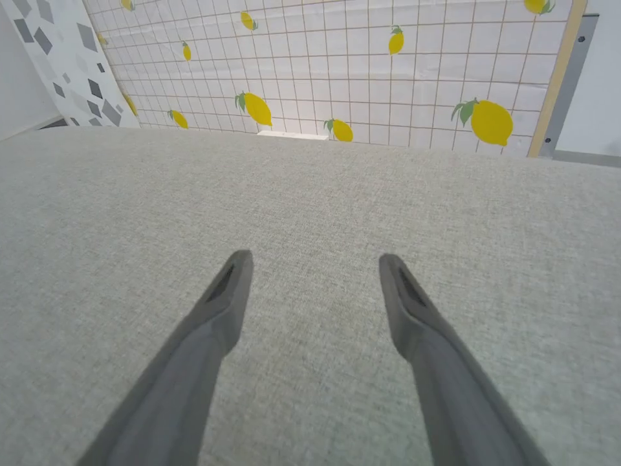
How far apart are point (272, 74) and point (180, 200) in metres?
0.636

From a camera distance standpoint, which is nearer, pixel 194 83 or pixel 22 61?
pixel 194 83

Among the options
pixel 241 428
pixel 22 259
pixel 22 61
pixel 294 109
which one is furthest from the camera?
pixel 22 61

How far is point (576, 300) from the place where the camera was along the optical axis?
130 mm

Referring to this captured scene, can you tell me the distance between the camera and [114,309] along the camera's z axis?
0.148 metres

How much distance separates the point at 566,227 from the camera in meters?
0.165

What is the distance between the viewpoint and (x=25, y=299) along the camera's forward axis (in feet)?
0.522

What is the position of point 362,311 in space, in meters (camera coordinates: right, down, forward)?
(0.022, 0.033, 0.135)

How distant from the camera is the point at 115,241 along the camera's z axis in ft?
0.632

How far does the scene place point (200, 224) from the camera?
0.197m

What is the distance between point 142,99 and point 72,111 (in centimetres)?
47.6

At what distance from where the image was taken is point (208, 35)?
0.765 meters

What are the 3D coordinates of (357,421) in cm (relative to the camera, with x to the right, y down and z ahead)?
(1.5, 6.0, 10.1)

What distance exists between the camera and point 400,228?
176mm

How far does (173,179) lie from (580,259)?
0.267 meters

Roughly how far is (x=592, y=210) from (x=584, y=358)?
0.102 m

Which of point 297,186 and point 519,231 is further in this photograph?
point 297,186

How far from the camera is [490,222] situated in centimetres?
17.4

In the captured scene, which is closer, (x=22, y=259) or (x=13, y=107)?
(x=22, y=259)

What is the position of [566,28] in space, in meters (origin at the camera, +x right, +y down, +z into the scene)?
(0.389, -0.311, 0.474)

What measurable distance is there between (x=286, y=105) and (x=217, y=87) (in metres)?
0.217

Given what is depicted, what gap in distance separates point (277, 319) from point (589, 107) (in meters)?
0.826

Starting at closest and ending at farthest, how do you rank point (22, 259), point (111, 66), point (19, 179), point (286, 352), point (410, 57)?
1. point (286, 352)
2. point (22, 259)
3. point (19, 179)
4. point (410, 57)
5. point (111, 66)
